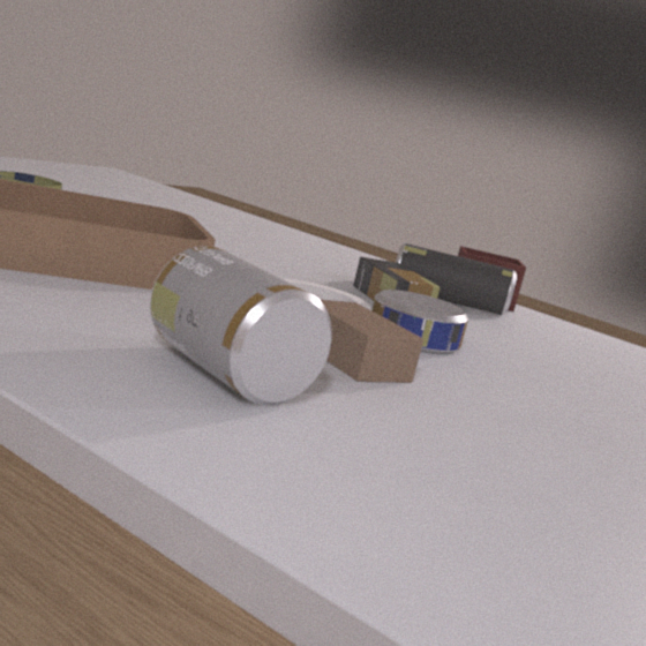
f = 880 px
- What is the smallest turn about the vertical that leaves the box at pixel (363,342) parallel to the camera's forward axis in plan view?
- 35°
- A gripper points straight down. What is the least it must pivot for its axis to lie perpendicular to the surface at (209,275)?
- 41°
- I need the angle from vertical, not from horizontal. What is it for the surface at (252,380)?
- 0°
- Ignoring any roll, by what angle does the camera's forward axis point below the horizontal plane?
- 13°
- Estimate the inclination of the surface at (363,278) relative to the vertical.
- 0°
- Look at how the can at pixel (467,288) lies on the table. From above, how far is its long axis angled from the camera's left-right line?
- 10°
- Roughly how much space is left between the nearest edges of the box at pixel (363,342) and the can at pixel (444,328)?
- 1.8 inches
